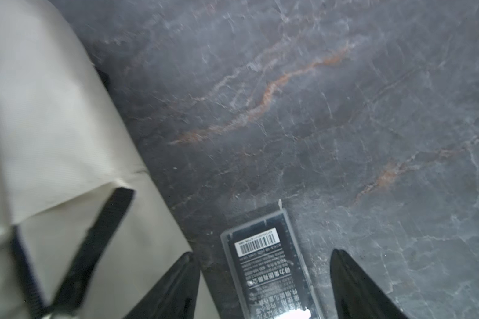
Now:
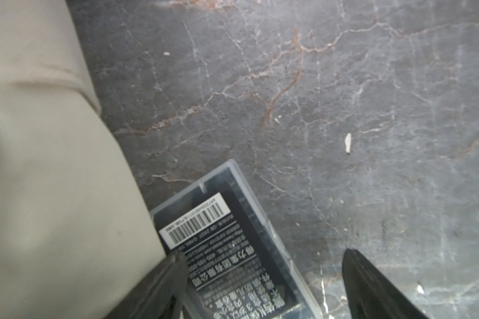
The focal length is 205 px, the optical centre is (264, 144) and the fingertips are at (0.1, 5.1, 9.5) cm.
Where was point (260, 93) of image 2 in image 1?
[226, 183]
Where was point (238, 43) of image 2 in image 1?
[211, 157]
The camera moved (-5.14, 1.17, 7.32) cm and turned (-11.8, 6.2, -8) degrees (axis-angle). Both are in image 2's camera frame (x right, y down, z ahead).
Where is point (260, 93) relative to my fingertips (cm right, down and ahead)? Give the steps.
Match in image 1: (226, 183)
Lens distortion: small
Without the rotation = (226, 183) rotated by (11.8, -6.2, 8) degrees = (201, 134)
Parallax in x = 201 - 260 = -59 px
Pixels from centre = 201 - 264 = -63 px
Depth = (focal length * move right - pixels from centre * move ahead) / parallax = (205 * (-5.14) - (-63) * 7.32) / (-59) = (-1053.7 - (-461.16)) / (-59) = -592.54 / (-59) = 10.0 cm
Right of the camera: about -0.2 cm
Down from the camera: about -2.3 cm
Offset = (right, down, depth) - fingertips = (-0.2, -2.3, 10.0) - (0.1, 5.1, 9.5) = (-0.3, -7.4, 0.5) cm
Between the fingers? no
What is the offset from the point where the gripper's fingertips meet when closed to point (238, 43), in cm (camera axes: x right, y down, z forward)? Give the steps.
Match in image 1: (211, 157)
Lens distortion: small, but non-square pixels can throw off triangulation
Depth: about 9.9 cm
Right of the camera: about -1.3 cm
Down from the camera: about -4.6 cm
Offset = (right, down, depth) - fingertips = (-1.3, -4.6, 9.9) - (0.1, 5.1, 9.5) = (-1.4, -9.7, 0.4) cm
Between the fingers? no
